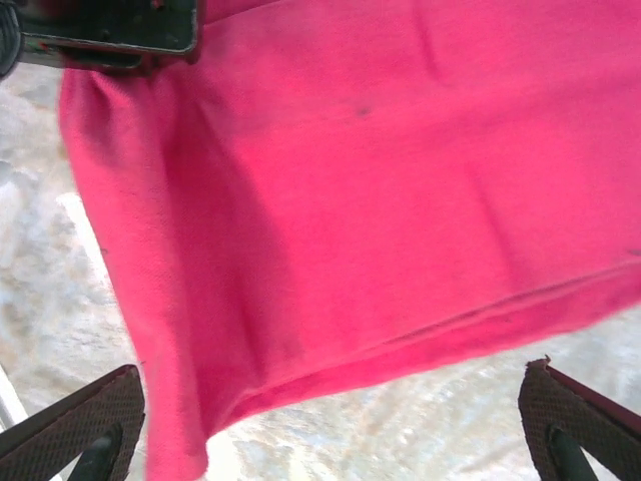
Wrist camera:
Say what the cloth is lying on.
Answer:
The cloth is lying on a mottled, pale stone-like surface.
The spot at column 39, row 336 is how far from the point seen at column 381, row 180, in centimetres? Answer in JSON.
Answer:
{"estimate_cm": 23.0}
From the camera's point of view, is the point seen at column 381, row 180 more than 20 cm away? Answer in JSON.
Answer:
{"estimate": true}
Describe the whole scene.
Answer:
A bright pinkish-red cloth, partly folded along its edges, is spread over a mottled grey and beige surface. A dark, glossy object sits at the top left over the cloth, and two black gripper fingers reach in from the bottom corners.
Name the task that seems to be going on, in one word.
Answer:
Folding
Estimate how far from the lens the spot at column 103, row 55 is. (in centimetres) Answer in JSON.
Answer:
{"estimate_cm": 15.1}
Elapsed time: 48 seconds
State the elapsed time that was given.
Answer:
The elapsed time is 48 seconds.
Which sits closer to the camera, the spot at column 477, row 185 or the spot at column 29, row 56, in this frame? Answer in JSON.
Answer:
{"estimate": "spot at column 29, row 56"}
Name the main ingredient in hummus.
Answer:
Chickpeas
